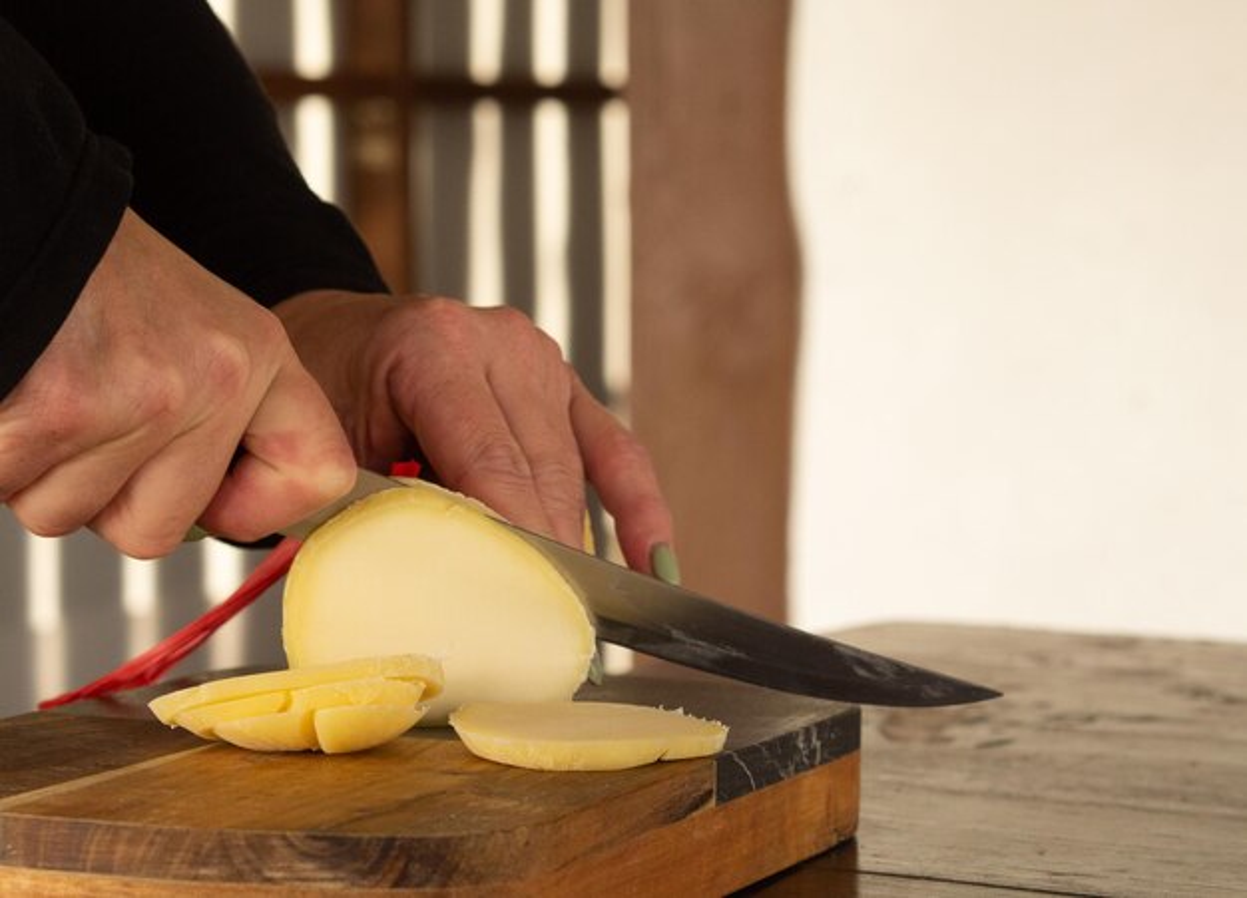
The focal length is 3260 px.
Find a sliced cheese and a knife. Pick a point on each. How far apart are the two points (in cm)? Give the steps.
Sliced cheese: at (439, 598), depth ≈ 86.4 cm
Knife: at (708, 630), depth ≈ 90.9 cm
Difference in the image plane ≈ 7.3 cm
Depth difference = 90.9 - 86.4 = 4.5 cm
Total distance = sqrt(difference in the image plane^2 + depth difference^2) = sqrt(7.3^2 + 4.5^2) = 8.6 cm
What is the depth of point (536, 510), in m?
0.95
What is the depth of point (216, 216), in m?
1.10
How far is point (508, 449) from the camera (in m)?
0.96
